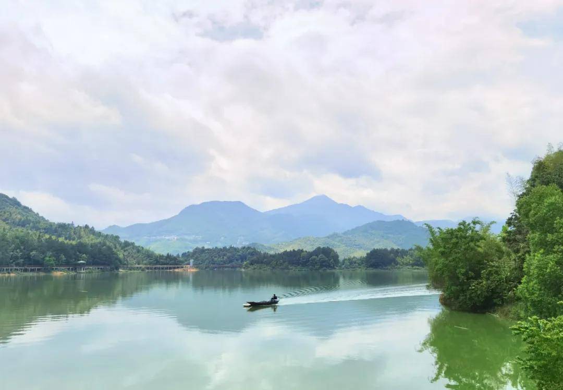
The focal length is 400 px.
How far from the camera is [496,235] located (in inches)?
1740

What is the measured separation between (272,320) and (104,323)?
15.0 m

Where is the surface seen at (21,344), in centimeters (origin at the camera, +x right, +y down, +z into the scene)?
(-1718, 985, 2636)

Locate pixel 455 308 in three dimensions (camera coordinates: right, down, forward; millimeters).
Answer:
(18247, 11955, 41938)

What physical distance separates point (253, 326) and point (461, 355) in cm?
1694

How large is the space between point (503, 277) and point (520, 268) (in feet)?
6.77

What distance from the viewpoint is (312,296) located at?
5922 centimetres

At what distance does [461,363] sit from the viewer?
23391 millimetres

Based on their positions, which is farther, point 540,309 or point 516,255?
point 516,255

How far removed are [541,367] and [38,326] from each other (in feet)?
115

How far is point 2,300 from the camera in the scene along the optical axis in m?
49.4

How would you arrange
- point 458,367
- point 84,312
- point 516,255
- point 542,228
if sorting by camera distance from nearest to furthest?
point 458,367 < point 542,228 < point 516,255 < point 84,312

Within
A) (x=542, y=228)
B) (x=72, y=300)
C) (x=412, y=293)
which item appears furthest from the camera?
(x=412, y=293)

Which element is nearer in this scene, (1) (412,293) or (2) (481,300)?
(2) (481,300)

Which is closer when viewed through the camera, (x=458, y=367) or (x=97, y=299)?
(x=458, y=367)

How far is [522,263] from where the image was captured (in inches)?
1342

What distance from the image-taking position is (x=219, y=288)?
246 feet

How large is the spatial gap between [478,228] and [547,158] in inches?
806

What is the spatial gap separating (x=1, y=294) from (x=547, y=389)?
64.9 meters

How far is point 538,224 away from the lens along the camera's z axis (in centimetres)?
2714

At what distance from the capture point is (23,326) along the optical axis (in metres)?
32.6

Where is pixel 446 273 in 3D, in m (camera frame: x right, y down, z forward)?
(16.32, 7.76, 39.53)

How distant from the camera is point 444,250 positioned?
39562 mm
